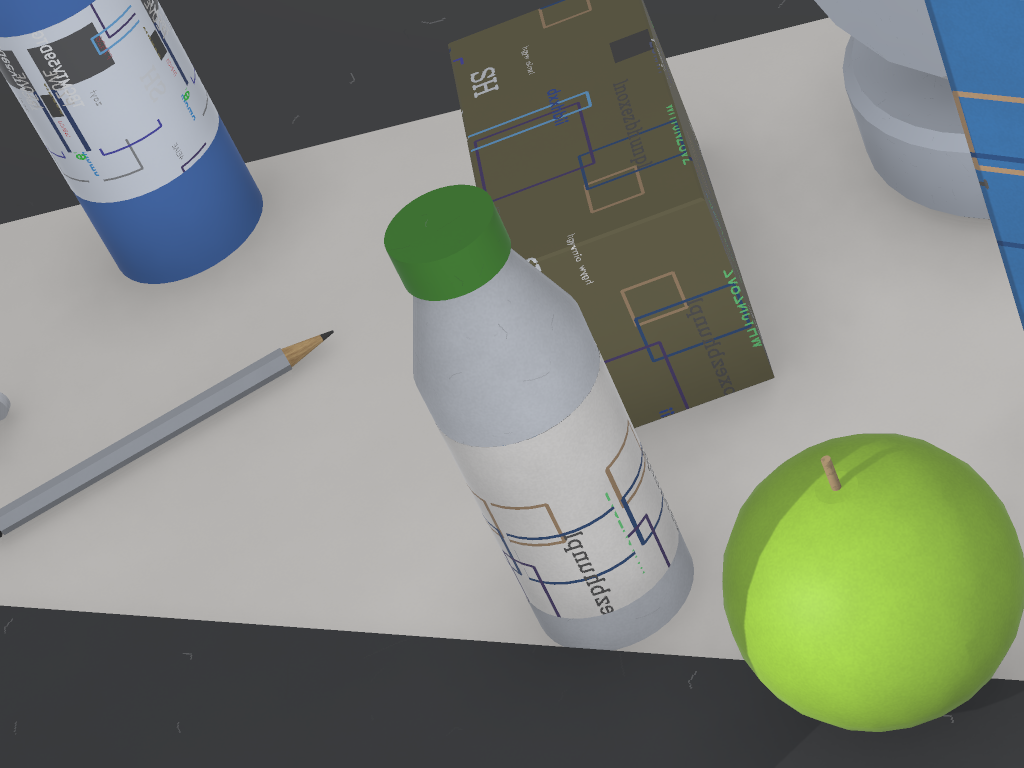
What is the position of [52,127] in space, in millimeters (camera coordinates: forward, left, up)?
(888, 161, 90)

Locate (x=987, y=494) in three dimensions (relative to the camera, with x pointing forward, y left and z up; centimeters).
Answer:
(63.6, -11.9, -2.8)

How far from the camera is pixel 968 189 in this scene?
2.575 ft

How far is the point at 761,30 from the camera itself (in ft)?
3.590

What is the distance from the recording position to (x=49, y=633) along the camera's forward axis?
0.806 metres

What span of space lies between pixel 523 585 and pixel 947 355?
149 mm

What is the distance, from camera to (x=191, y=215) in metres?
0.913

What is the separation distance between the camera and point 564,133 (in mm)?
778

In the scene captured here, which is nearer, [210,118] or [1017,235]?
[1017,235]

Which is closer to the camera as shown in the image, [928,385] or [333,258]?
[928,385]

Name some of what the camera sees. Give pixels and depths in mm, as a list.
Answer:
- bottle [536,427]: 663 mm

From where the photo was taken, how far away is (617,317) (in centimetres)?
75.4

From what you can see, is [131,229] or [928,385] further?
[131,229]

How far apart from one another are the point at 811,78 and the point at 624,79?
11.7 centimetres

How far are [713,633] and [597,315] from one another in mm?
104

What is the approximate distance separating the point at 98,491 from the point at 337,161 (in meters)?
0.169

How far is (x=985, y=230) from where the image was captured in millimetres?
793

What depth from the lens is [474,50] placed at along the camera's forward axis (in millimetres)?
830
